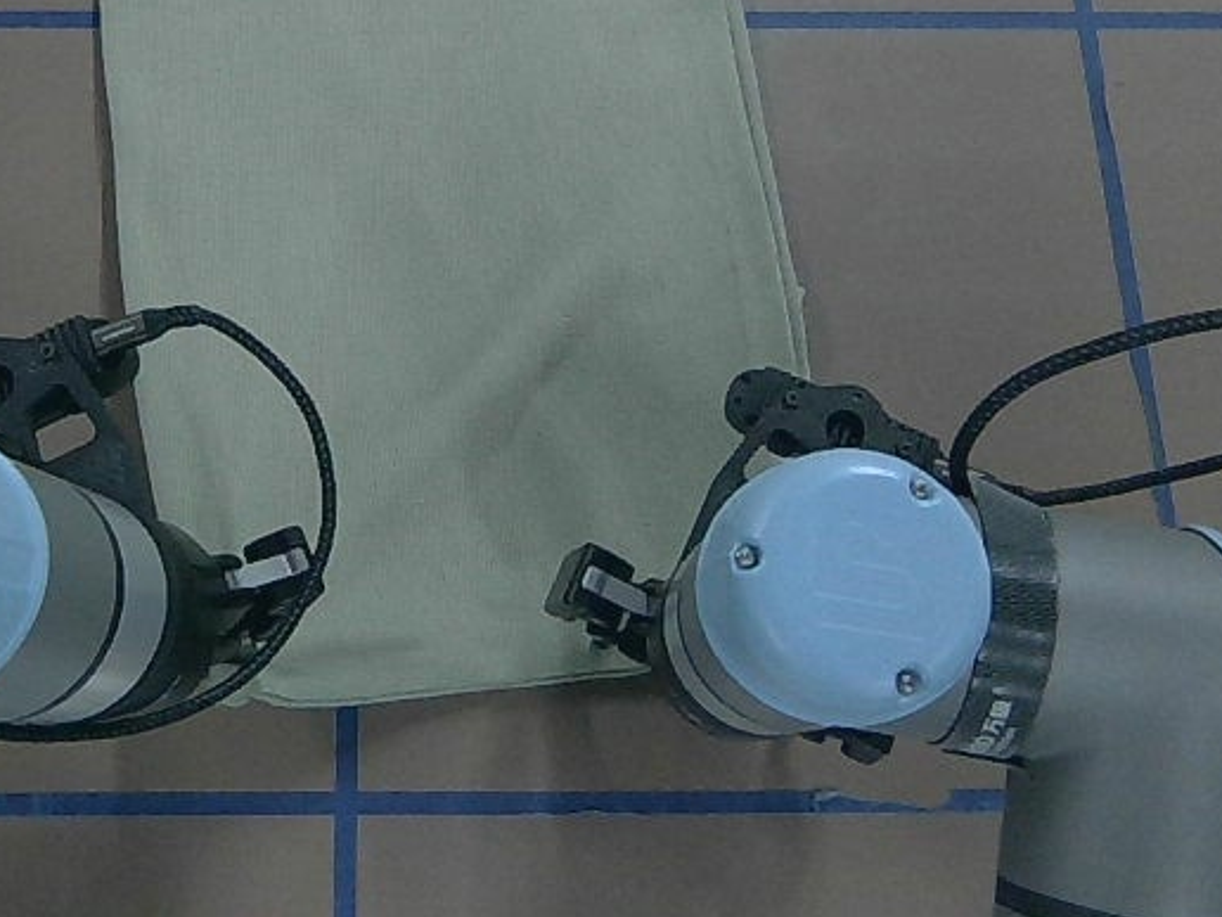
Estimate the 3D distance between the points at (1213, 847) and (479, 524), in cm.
37.7
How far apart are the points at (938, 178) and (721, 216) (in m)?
0.122
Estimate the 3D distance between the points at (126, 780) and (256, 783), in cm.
6.0
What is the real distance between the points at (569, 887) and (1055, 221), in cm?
41.5
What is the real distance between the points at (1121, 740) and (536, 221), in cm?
42.8
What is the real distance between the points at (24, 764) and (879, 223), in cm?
49.9
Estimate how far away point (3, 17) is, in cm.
89.6
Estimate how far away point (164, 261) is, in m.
0.811
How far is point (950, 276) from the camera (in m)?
0.853
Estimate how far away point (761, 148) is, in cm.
86.6
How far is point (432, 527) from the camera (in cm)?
79.9
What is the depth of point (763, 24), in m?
0.895
